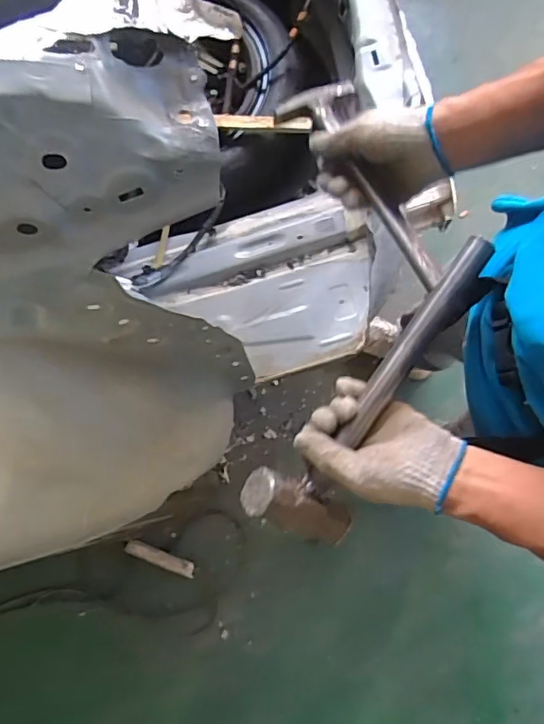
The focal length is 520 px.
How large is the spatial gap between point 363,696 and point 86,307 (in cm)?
121.5

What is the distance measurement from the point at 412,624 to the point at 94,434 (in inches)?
40.91

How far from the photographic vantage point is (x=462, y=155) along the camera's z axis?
0.492 meters

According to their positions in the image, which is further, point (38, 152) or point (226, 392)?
point (226, 392)

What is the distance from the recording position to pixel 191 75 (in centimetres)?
43.4

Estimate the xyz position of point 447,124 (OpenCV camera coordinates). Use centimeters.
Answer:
(16.1, -21.8, 48.0)

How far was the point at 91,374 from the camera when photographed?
24.53 inches

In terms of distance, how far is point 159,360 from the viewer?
0.674 meters

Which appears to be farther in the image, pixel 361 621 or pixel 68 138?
pixel 361 621

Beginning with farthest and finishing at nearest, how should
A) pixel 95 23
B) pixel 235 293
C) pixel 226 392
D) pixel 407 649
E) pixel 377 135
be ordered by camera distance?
pixel 407 649
pixel 235 293
pixel 226 392
pixel 377 135
pixel 95 23

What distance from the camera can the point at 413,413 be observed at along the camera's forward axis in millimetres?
483

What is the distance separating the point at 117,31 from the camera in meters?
0.394

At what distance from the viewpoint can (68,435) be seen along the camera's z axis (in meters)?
0.625

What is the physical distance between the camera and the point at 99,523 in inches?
27.22

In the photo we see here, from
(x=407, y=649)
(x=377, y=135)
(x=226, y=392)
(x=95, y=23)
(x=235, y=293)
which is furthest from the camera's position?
(x=407, y=649)

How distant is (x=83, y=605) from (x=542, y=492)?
1.238 m

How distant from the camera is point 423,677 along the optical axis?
50.54 inches

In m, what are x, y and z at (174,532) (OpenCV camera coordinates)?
(-0.250, 0.437, 1.343)

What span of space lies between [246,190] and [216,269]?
19.9cm

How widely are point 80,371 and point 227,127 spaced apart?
0.636 meters

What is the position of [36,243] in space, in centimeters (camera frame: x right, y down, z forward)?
(-20.2, -10.2, 44.9)

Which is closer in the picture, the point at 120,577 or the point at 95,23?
the point at 95,23

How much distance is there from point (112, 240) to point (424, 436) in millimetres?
327
